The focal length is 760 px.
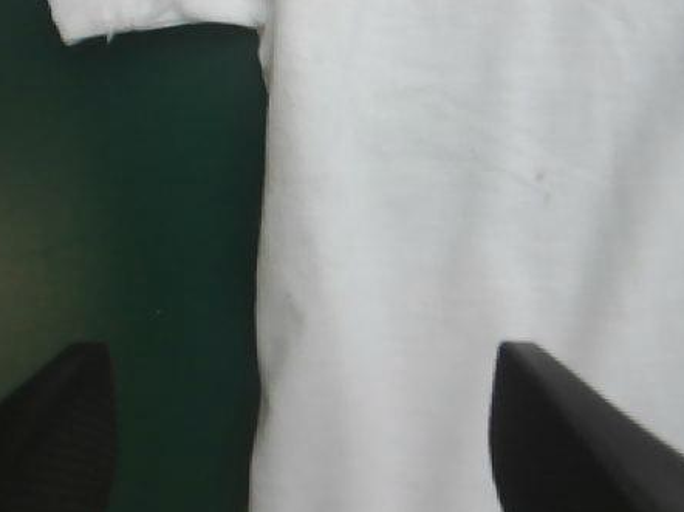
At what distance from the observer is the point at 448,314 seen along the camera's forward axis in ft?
0.803

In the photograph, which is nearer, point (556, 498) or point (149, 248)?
point (556, 498)

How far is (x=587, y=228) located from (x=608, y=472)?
0.565ft

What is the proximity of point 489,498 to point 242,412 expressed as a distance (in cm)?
8.3

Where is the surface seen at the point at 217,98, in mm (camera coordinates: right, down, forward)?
(-38, -49, 232)

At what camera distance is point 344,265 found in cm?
23.9

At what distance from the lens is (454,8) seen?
232 mm

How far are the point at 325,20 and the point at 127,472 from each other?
0.156m

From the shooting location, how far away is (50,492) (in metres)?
0.094

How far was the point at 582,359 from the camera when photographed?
25.3 centimetres

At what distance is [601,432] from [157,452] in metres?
0.186

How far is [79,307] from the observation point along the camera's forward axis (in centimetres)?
24.0

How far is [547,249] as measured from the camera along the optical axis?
0.246 meters

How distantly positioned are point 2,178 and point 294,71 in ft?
0.316

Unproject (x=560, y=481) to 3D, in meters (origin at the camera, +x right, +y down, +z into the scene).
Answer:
(0.026, 0.027, 0.097)

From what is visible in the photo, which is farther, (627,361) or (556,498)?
(627,361)

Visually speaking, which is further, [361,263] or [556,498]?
[361,263]

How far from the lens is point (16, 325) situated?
24.0 cm

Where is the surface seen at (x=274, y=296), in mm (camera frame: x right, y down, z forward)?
(-21, 13, 240)

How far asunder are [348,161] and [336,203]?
0.014 metres

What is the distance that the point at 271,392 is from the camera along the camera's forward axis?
0.245 m
